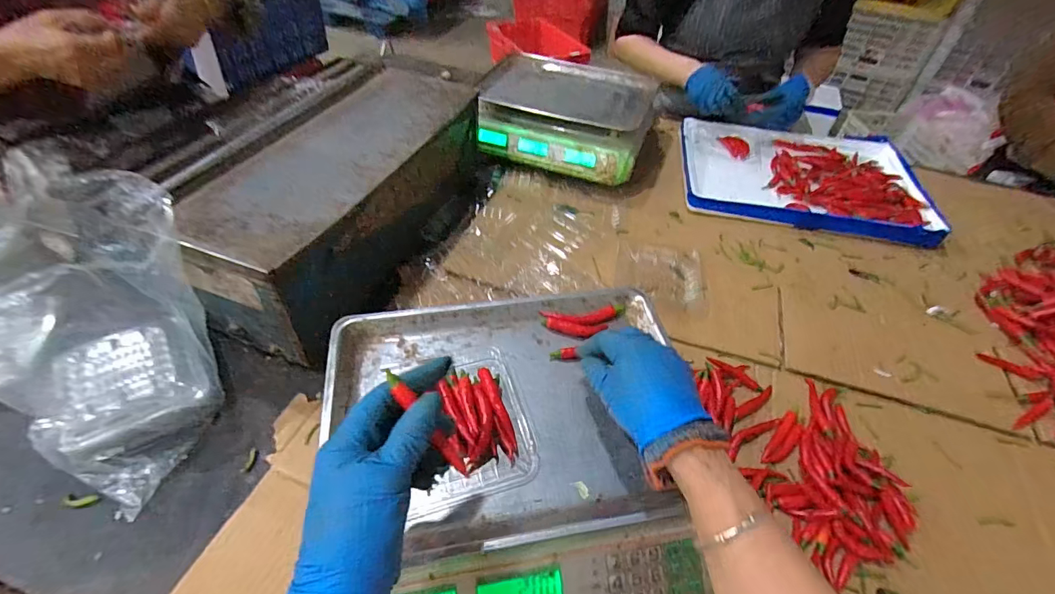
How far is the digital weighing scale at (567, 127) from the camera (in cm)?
94.7
